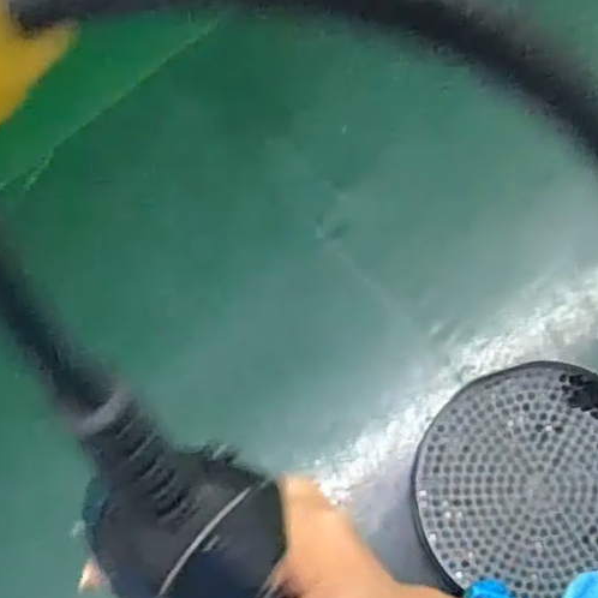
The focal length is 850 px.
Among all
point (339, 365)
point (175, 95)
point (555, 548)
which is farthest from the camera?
point (175, 95)

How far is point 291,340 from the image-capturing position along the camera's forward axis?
0.401 metres

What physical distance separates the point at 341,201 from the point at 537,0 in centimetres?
14.4

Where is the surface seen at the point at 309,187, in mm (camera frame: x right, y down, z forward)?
(6, -50, 421)

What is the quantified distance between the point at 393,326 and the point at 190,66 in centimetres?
15.9

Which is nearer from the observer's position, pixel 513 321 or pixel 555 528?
pixel 555 528

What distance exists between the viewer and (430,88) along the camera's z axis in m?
0.430

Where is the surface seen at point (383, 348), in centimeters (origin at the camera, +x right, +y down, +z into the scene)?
(4.0, 2.4, 39.8)

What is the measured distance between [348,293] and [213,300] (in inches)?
2.49

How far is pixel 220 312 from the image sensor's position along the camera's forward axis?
40.3cm

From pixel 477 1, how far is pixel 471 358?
0.179m

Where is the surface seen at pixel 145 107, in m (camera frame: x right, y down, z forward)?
(-0.071, -0.087, 0.433)

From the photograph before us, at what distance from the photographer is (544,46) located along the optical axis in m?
0.435

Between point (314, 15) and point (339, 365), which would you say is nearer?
point (339, 365)

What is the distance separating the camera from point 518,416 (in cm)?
37.8

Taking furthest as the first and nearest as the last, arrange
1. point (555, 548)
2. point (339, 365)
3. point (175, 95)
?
1. point (175, 95)
2. point (339, 365)
3. point (555, 548)

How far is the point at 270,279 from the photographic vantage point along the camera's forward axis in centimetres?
40.9

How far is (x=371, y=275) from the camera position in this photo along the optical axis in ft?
1.344

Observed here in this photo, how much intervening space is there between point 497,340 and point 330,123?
131 mm

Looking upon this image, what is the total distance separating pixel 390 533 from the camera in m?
0.367

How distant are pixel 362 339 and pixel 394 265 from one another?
0.039 m

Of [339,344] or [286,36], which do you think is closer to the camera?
[339,344]

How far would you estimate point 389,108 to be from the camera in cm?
42.9
